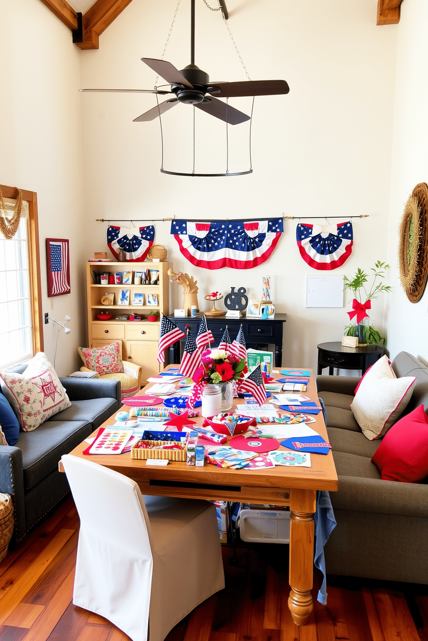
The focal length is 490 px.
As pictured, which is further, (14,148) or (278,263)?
(278,263)

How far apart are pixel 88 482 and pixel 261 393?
3.80ft

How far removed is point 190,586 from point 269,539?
0.56m

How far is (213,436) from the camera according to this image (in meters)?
2.40

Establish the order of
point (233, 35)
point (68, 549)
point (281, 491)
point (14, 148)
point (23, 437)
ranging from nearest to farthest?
point (281, 491) → point (68, 549) → point (23, 437) → point (14, 148) → point (233, 35)

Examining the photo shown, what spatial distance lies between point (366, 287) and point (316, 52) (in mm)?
2435

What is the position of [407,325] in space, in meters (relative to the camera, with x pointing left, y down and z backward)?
(-1.60, 0.04, -4.08)

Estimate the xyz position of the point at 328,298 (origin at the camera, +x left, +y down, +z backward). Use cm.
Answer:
(-121, -23, -522)

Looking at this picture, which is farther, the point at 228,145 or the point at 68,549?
the point at 228,145

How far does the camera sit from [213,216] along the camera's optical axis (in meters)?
5.34

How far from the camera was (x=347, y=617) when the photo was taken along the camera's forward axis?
2203 millimetres

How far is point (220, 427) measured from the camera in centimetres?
240

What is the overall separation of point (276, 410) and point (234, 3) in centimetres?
439

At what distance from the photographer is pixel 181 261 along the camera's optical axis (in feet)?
17.9

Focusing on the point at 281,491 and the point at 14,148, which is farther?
the point at 14,148

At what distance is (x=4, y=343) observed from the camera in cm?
398

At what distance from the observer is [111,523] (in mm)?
1940

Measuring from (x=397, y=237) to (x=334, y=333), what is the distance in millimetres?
1207

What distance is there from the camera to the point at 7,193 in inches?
152

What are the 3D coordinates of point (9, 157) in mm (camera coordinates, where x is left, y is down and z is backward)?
(1628, -1301, -3939)

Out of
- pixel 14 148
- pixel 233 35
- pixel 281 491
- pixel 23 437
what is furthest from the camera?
pixel 233 35

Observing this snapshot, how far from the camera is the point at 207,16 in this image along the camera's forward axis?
5109mm

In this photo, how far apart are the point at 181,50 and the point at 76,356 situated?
3.43 meters
